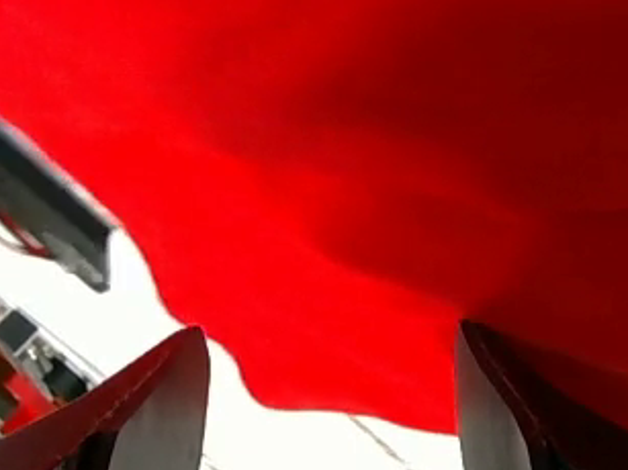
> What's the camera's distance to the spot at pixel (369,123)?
About 4.6 in.
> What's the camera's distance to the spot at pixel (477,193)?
About 4.6 in.
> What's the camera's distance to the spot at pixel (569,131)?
About 3.8 in.
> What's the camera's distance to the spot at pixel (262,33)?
About 4.5 in.
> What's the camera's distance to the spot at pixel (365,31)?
About 4.0 in.
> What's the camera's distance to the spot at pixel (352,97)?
About 4.5 in.
